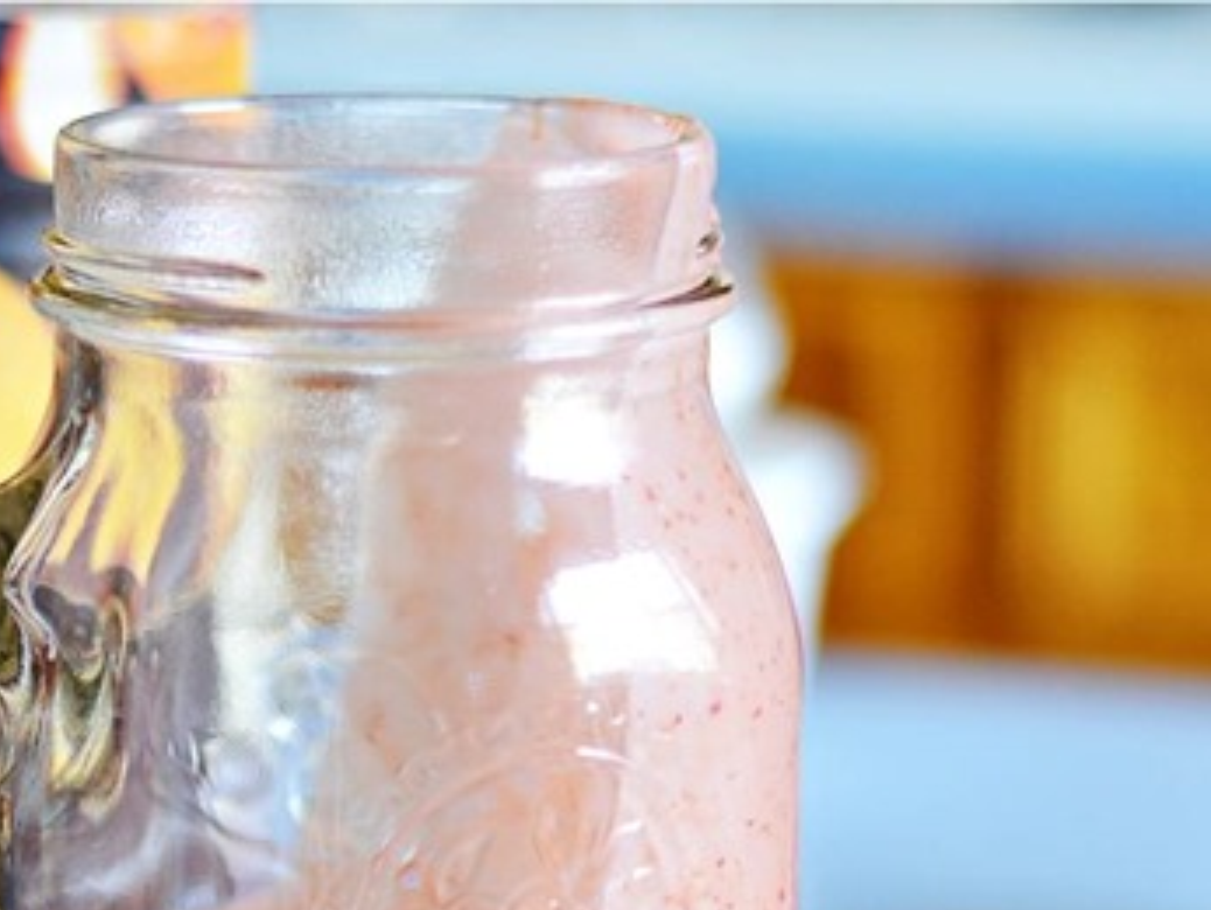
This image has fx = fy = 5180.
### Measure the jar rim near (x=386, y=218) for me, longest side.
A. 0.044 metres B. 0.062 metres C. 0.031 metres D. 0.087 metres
B. 0.062 metres

